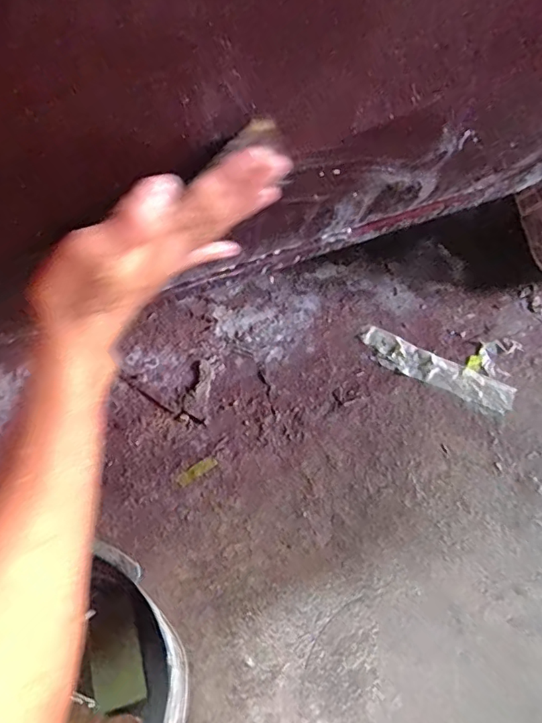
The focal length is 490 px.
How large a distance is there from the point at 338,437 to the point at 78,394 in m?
0.479

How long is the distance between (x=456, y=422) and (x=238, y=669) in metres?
0.439

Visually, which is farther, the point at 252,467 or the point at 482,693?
the point at 252,467

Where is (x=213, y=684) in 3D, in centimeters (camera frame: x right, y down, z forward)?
(-6.8, 38.5, 59.0)

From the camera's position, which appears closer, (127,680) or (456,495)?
(127,680)

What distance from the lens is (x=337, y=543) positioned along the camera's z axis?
0.660 m

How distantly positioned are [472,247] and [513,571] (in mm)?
504

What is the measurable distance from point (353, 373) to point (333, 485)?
0.596ft

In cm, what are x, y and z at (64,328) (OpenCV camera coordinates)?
(-12.9, -2.1, 31.0)

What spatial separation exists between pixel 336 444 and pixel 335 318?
8.65 inches

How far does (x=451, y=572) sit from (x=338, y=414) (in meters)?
0.257

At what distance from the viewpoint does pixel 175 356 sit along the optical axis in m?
0.819

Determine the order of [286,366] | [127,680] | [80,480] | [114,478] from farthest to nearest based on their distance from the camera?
[286,366] > [114,478] > [127,680] > [80,480]

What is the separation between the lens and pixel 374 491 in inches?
27.04

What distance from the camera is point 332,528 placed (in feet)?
2.203

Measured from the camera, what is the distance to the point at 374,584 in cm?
62.7

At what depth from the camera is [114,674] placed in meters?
0.488

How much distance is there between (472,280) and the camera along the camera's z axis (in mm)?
828

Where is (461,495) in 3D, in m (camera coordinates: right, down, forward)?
(0.260, 0.182, 0.675)

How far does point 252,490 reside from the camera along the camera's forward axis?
0.708m

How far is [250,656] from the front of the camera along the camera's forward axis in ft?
1.968

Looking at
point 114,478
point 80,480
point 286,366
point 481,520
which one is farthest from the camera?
point 286,366

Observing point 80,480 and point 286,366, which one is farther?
point 286,366
